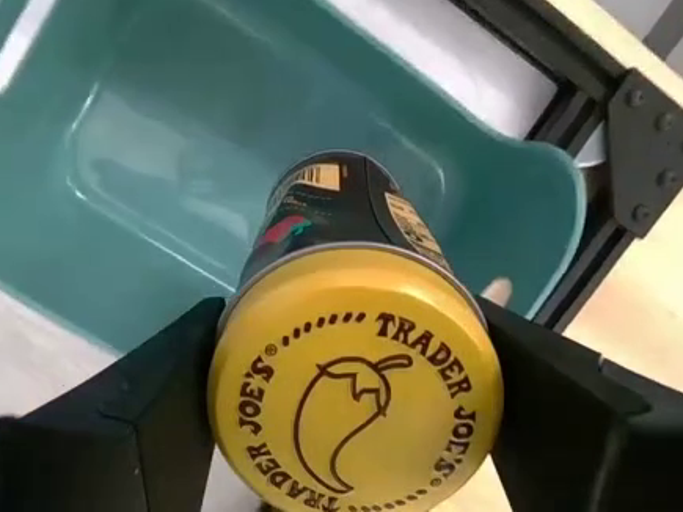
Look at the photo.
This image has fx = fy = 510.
Prompt: Looking at the gripper, is the teal tray at (149, 151) off to its left or its right? Tell me briefly.
Response: Left, as far as I can tell.

Prompt: my fingertips and the yellow-lidded jar at (354, 394), less than 5 cm apart? Answer yes or no.
Response: Yes.

Prompt: Robot self-check: advance 30 cm in gripper direction; still short of the teal tray at (149, 151)? Answer yes or no.
Response: No.

Prompt: As viewed from the wrist camera, by how much is the teal tray at (149, 151) above or below the gripper's line? Tell me briefly.
Response: Just 0.6 cm up.

